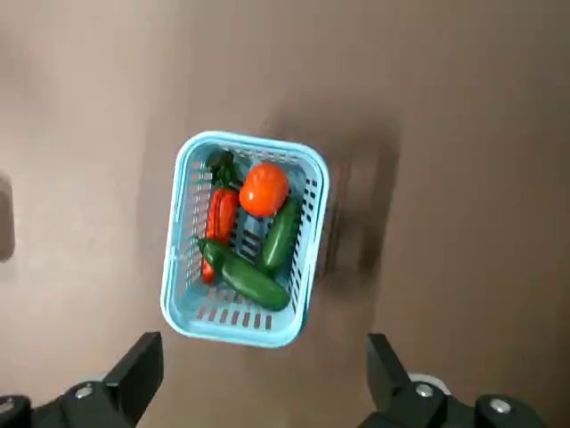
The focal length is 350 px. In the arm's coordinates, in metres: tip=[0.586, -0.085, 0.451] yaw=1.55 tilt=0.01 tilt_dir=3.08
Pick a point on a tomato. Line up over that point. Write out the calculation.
Tomato: at (264, 189)
Where the gripper would land: (281, 222)
Error right in the image ≈ -0.024 m
Error up in the image ≈ 0.055 m
Image right, in the arm's axes = (cos(yaw), sin(yaw)) = (cos(1.55), sin(1.55)) = (0.021, 1.000)
Image up, in the arm's axes = (-sin(yaw), cos(yaw)) = (-1.000, 0.021)
Move = error right × image right + error up × image up = -0.024 × (0.021, 1.000) + 0.055 × (-1.000, 0.021) = (-0.056, -0.023) m
New position = tip + move = (0.586, -0.085) + (-0.056, -0.023) = (0.530, -0.108) m
Distance to move = √((-0.056)² + (-0.023)²) = 0.061 m
Lined up to begin with (within 0.02 m)? 0.061 ≥ 0.02, so no
